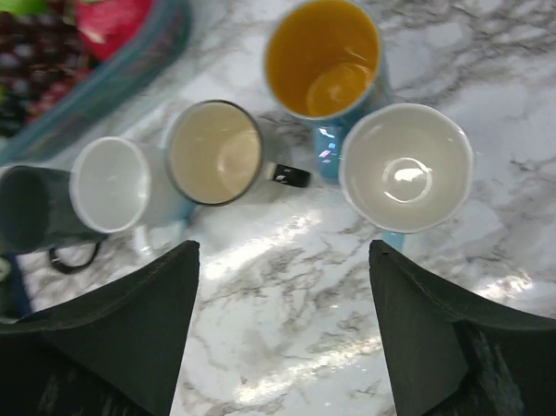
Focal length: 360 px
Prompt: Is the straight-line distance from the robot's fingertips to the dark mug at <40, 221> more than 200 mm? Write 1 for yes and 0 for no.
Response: 1

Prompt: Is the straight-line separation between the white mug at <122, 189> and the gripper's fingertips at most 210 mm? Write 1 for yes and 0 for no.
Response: 0

